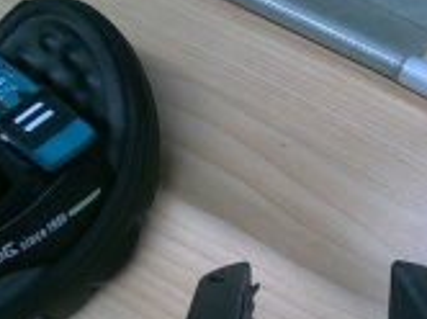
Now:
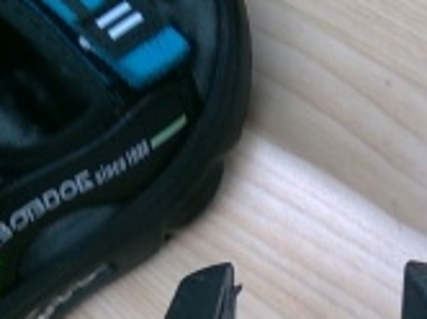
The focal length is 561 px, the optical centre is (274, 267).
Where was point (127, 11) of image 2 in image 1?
[40, 109]
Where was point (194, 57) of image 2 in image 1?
[104, 139]
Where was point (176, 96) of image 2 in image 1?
[89, 173]
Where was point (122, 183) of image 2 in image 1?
[45, 248]
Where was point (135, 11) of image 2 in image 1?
[47, 108]
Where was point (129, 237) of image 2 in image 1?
[58, 292]
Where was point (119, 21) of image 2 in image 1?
[33, 118]
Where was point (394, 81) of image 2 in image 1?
[289, 142]
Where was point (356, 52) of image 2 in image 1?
[255, 120]
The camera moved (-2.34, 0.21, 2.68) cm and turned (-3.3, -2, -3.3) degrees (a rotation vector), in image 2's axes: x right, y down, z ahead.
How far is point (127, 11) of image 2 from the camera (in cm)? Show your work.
Match in image 1: (40, 109)
Lens distortion: small
Without the rotation = (40, 109) rotated by (3.3, 2, 3.3) degrees = (69, 63)
Shift in x = 69 − 127 = -58 px
Pixels from centre = 69 − 274 = -205 px
Depth = (focal length × move right − pixels from centre × move ahead) / shift = (561 × (-2.34) − (-205) × 2.68) / (-58) = (-1312.74 − (-549.4)) / (-58) = -763.34 / (-58) = 13.2 cm
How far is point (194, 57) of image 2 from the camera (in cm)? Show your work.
Match in image 1: (104, 139)
Lens distortion: small
Without the rotation = (104, 139) rotated by (3.3, 2, 3.3) degrees = (131, 97)
Shift in x = 131 − 194 = -63 px
Pixels from centre = 131 − 274 = -143 px
Depth = (focal length × move right − pixels from centre × move ahead) / shift = (561 × (-2.34) − (-143) × 2.68) / (-63) = (-1312.74 − (-383.24)) / (-63) = -929.5 / (-63) = 14.8 cm
